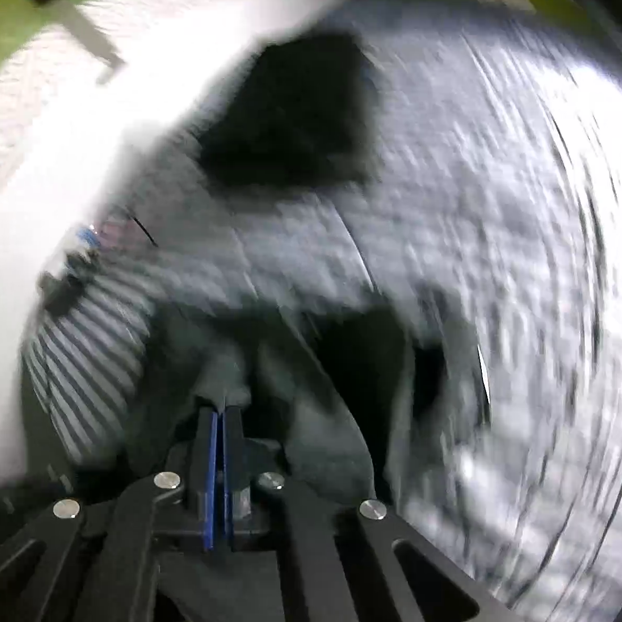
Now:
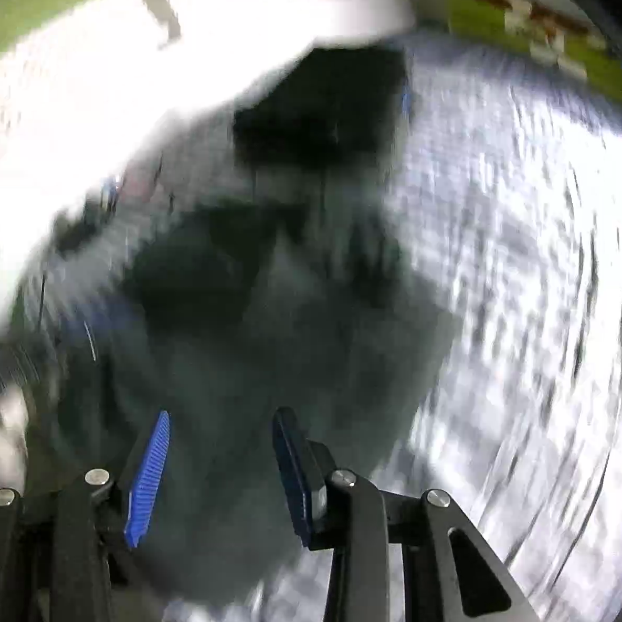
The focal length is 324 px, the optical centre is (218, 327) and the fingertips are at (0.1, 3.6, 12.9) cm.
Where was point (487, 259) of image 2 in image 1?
[491, 249]
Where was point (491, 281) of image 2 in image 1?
[500, 275]
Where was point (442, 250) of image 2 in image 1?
[443, 249]
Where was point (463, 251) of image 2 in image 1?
[465, 246]
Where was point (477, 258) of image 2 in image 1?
[481, 251]
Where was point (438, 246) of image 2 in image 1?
[439, 247]
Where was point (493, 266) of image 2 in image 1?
[499, 257]
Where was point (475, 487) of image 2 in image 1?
[510, 494]
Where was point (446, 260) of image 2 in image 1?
[449, 260]
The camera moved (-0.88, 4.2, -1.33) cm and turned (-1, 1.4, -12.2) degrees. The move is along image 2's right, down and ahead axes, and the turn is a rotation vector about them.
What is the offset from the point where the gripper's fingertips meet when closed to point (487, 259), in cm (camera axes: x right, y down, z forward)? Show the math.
Same point in image 1: (491, 249)
Lens distortion: too large to triangulate
Estimated depth: about 20.9 cm
Right of the camera: about 24.0 cm
Down from the camera: about -6.1 cm
From the fingertips = (right, down, depth) - fingertips = (24.0, -6.1, 20.9) - (0.1, 3.6, 12.9) = (23.9, -9.7, 8.0) cm
Would closing now pinch that exact spot? no
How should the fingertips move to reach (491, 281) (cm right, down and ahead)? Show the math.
Same point in image 1: (500, 275)
Lens distortion: too large to triangulate
Estimated depth: about 20.0 cm
Right of the camera: about 23.2 cm
Down from the camera: about -3.9 cm
From the fingertips = (right, down, depth) - fingertips = (23.2, -3.9, 20.0) - (0.1, 3.6, 12.9) = (23.1, -7.5, 7.1) cm
Would closing now pinch that exact spot? no
